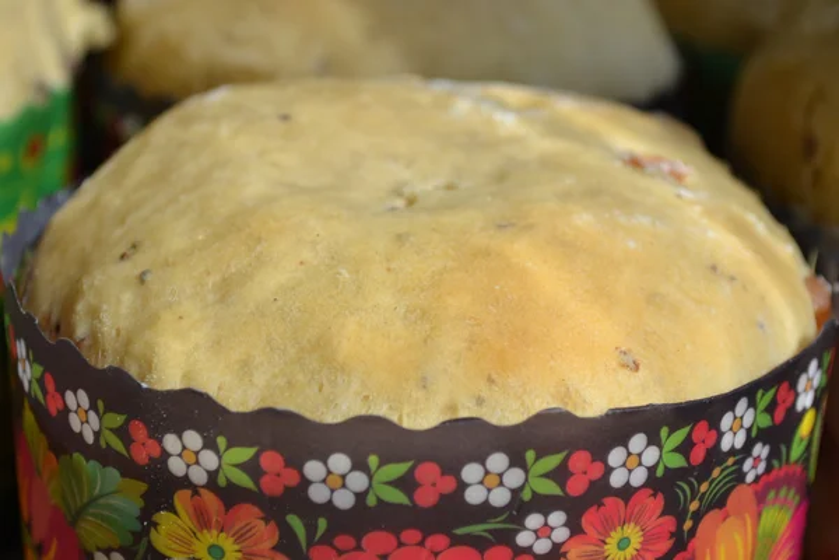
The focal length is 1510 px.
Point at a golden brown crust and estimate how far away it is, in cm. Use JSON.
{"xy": [424, 254], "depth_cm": 23.2}
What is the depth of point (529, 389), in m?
0.218
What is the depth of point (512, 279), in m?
0.229
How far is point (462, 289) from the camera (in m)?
0.227
